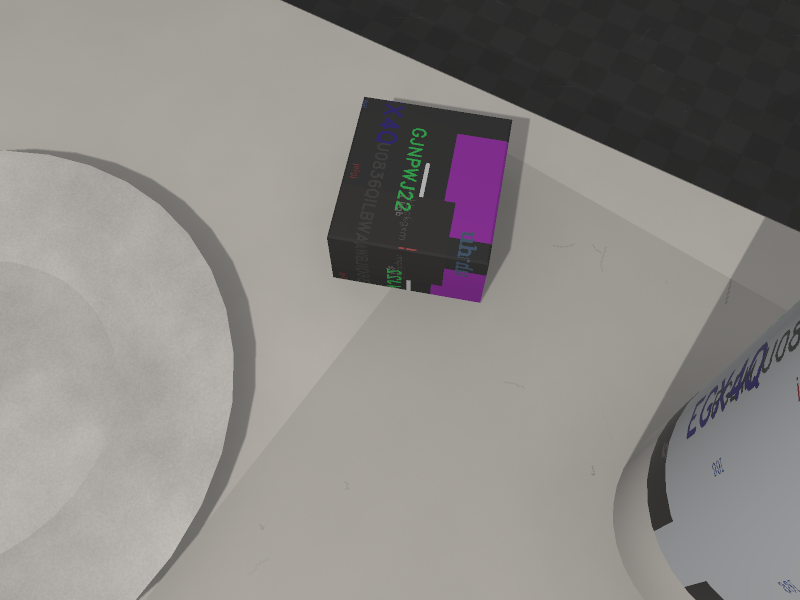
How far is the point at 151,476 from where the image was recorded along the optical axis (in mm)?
258

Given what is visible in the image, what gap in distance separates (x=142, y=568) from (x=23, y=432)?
0.07 m

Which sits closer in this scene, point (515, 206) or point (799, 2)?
point (515, 206)

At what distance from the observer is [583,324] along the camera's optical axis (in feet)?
0.97

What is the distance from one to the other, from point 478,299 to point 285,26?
0.16 metres

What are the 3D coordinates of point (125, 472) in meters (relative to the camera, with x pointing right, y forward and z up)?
(-0.091, 0.261, -0.057)

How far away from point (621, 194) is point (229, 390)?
0.17m

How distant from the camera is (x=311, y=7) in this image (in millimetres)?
1265

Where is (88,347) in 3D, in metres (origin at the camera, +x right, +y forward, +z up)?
(-0.113, 0.285, -0.017)

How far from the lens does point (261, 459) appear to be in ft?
0.89

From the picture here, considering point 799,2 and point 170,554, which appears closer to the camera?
point 170,554

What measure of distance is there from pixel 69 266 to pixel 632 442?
0.22 meters

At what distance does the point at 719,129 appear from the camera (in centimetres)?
116.7

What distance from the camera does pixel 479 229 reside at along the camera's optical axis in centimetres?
27.4

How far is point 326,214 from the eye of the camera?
315 millimetres

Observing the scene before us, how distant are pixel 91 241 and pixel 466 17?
3.532 ft

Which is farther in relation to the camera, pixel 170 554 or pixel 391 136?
pixel 391 136

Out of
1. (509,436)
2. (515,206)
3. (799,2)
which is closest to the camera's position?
(509,436)

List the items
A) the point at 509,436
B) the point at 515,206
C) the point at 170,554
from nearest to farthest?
the point at 170,554
the point at 509,436
the point at 515,206

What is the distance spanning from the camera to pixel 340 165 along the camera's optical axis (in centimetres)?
32.5

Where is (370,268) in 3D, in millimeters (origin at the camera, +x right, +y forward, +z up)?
(-11, 289, 12)

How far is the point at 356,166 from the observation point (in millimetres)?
285

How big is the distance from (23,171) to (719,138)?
42.16 inches
